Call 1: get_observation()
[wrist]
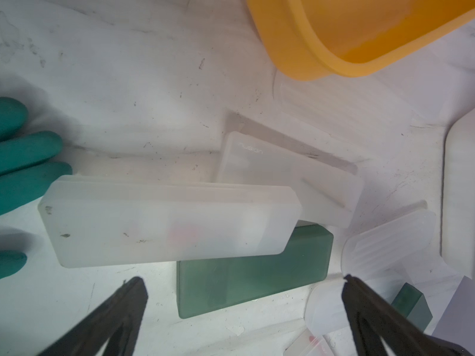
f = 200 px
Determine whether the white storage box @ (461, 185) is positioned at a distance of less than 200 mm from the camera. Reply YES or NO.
NO
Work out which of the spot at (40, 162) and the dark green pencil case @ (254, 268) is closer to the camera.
spot at (40, 162)
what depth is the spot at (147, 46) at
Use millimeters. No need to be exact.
168
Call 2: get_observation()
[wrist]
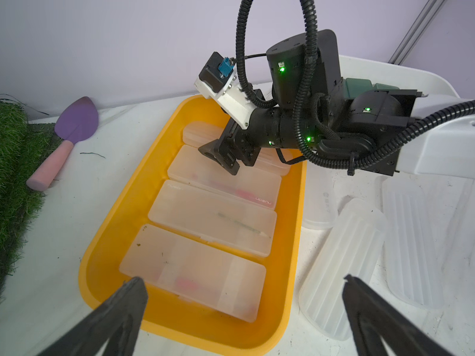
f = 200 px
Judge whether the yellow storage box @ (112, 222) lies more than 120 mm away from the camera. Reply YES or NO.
YES
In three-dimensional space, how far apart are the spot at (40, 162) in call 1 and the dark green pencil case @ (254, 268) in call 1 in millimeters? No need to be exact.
209
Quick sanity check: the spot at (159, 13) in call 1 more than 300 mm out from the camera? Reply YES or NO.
NO
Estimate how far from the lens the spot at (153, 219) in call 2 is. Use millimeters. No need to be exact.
316
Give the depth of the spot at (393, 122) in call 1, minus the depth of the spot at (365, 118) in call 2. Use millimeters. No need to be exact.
85
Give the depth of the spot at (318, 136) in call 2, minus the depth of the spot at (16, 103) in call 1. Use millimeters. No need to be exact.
75
